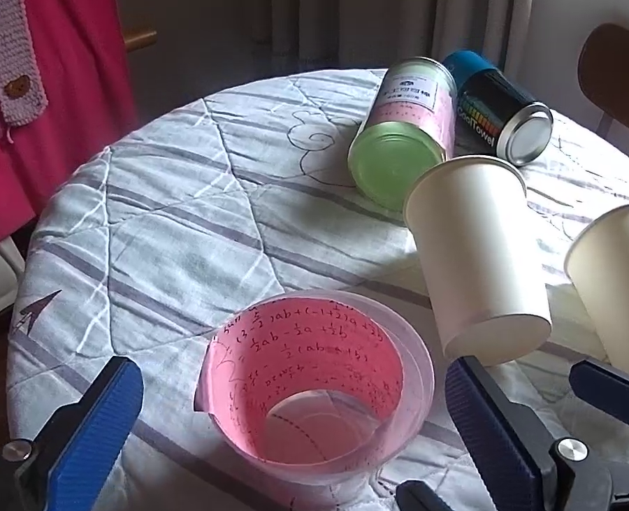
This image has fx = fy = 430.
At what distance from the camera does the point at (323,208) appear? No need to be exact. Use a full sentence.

The range from the camera to the point at (323,208) is 284 mm.

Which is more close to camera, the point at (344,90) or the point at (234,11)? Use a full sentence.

Comparing the point at (344,90) with the point at (234,11), the nearer to the camera is the point at (344,90).

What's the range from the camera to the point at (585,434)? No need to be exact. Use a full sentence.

The distance between the lens and the point at (585,434) is 168 mm.

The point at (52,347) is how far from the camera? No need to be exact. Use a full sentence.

The point at (52,347) lies at roughly 198 mm from the camera.

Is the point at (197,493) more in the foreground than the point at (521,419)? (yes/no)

no

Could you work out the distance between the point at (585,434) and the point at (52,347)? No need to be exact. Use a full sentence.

From the point at (585,434) to the point at (52,347) it is 278 mm.

